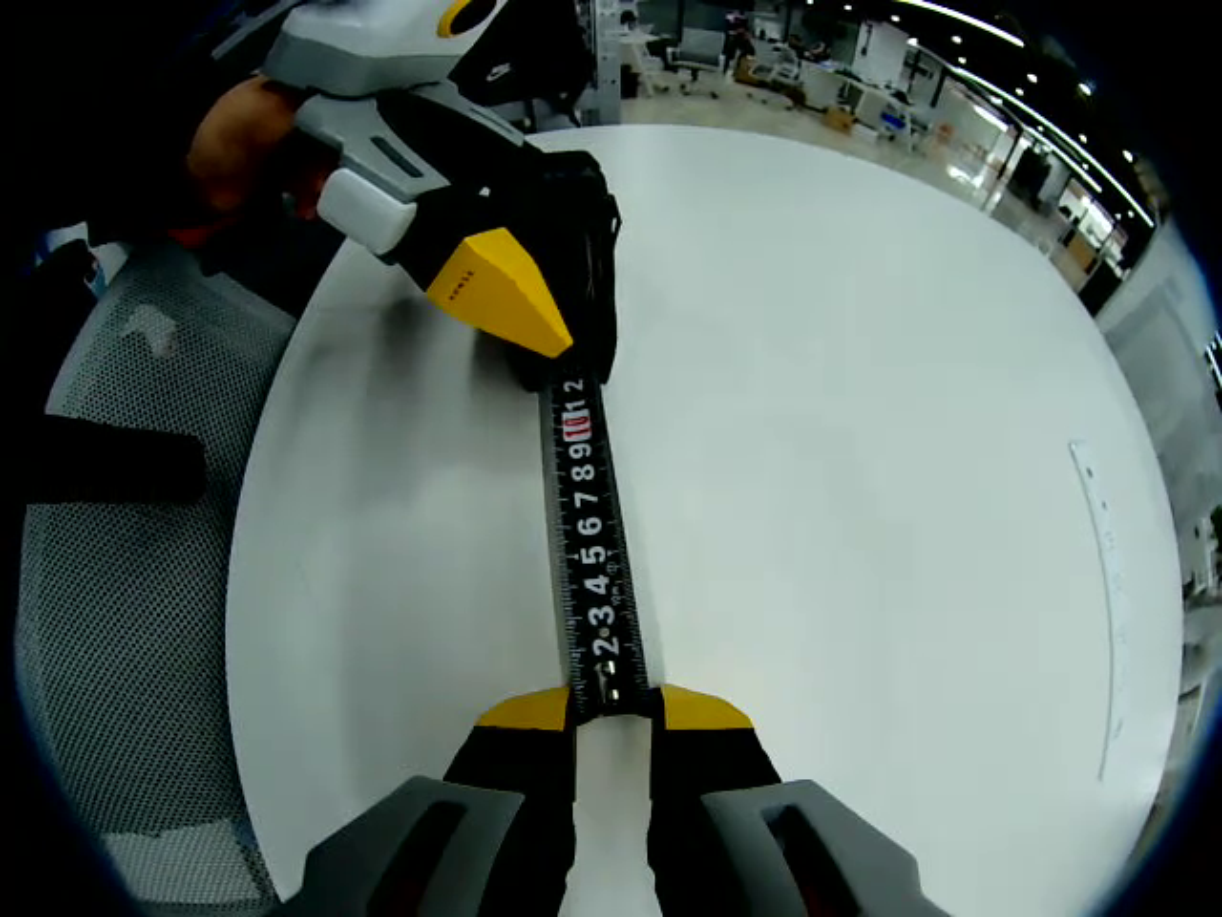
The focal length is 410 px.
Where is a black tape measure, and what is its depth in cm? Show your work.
Position in the image: (592, 574)
Opposite edges: (553, 549), (624, 538)
Size in pixels = sqrt((624 - 553)**2 + (549 - 538)**2) = 72 px
Actual size ~ 2.3 cm
Distance from the camera = focal length * actual size / size in pixels = 410 * 2.3 / 72 = 13.1 cm
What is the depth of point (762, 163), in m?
0.25
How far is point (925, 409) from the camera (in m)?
0.16
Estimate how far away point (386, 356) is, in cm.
17.7
